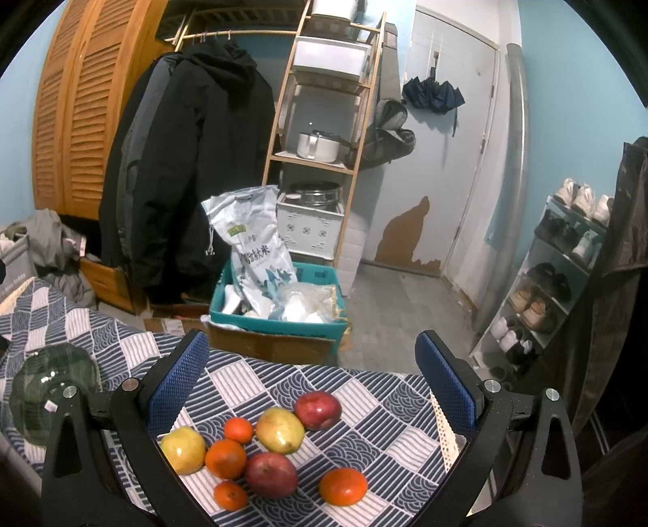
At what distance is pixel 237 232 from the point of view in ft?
1.97

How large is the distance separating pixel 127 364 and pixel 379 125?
0.98m

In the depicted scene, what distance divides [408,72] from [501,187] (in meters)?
0.96

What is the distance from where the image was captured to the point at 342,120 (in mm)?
949

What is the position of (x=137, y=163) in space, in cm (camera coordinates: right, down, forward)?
(-48.7, -27.3, 52.6)

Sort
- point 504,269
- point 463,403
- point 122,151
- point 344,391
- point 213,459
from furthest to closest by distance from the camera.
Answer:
1. point 504,269
2. point 122,151
3. point 344,391
4. point 213,459
5. point 463,403

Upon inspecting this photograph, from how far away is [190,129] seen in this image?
1.789 ft

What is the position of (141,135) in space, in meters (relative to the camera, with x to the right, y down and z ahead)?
(-0.475, -0.352, 0.505)

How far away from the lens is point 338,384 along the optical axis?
1.396 feet

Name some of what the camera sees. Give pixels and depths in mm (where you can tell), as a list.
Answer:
- small orange [230,495]
- shoe rack [563,263]
- wooden shelf [312,163]: 772 mm
- rice bag [253,247]: 673 mm
- larger orange [225,459]: 237 mm
- teal bin [279,320]: 622 mm

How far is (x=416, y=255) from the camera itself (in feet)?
5.79

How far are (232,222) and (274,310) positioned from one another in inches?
9.99

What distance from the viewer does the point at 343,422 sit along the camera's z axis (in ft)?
1.22

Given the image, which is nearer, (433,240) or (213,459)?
(213,459)

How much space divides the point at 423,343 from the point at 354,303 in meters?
1.28

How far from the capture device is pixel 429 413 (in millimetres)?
372

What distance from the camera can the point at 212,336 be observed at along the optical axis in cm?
61.1

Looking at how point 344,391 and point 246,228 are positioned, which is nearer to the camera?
point 344,391
